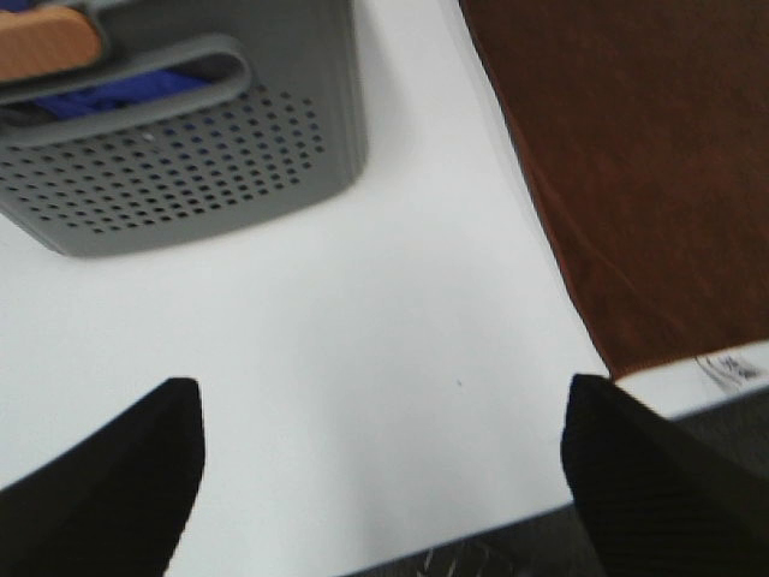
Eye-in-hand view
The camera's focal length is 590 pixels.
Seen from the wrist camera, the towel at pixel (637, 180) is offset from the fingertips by 17.5cm to the right.
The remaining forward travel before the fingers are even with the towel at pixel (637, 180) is 29.0cm.
